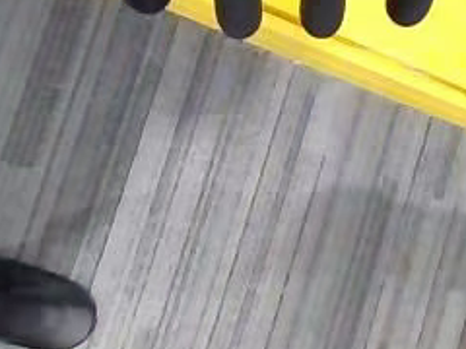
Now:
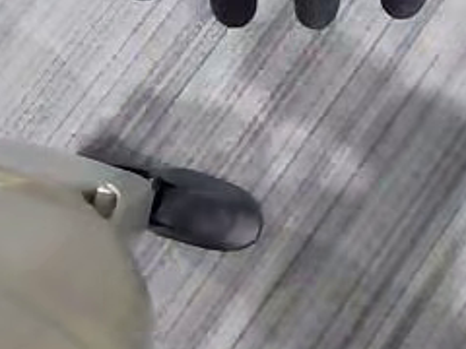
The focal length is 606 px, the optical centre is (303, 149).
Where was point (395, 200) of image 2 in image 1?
[323, 302]
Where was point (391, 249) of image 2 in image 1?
[334, 345]
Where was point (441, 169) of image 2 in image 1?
[356, 257]
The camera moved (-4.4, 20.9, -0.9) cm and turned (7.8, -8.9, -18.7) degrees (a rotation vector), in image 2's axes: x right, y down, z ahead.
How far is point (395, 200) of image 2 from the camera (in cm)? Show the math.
Same point in image 1: (323, 302)
Lens distortion: small
Without the rotation = (323, 302) rotated by (-7.8, 8.9, 18.7) degrees = (353, 408)
Shift in y = 408 - 200 = 208 px
Pixels from centre = 408 - 149 = 259 px
Depth = (focal length * move down - pixels from centre * move ahead) / shift = (606 * 20.9 - 259 * (-0.9)) / 208 = (12665.4 - (-233.1)) / 208 = 12898.5 / 208 = 62.0 cm
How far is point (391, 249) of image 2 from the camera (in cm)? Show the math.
Same point in image 1: (334, 345)
Lens distortion: small
Without the rotation = (334, 345) rotated by (-7.8, 8.9, 18.7) degrees = (349, 458)
Shift in y = 458 - 249 = 209 px
Pixels from centre = 458 - 149 = 309 px
Depth = (focal length * move down - pixels from centre * move ahead) / shift = (606 * 20.9 - 309 * (-0.9)) / 209 = (12665.4 - (-278.1)) / 209 = 12943.5 / 209 = 61.9 cm
